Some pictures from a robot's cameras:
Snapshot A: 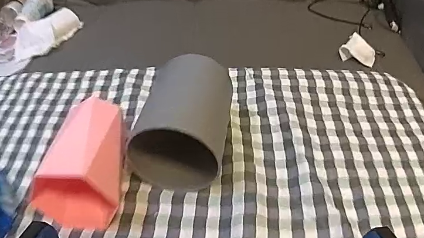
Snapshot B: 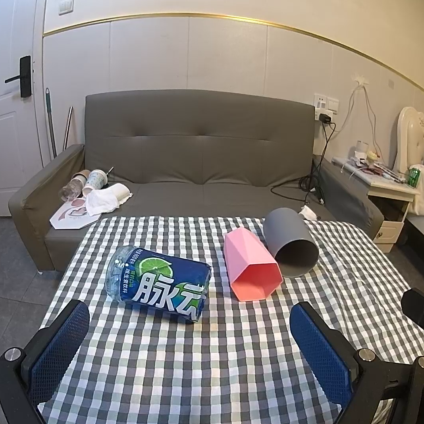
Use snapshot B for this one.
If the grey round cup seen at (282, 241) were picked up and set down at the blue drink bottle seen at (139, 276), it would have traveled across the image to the left.
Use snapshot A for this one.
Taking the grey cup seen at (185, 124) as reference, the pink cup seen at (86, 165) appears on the left side in the photo.
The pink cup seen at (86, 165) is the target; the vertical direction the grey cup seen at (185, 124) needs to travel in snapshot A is down.
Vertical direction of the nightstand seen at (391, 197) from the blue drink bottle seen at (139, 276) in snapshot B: up
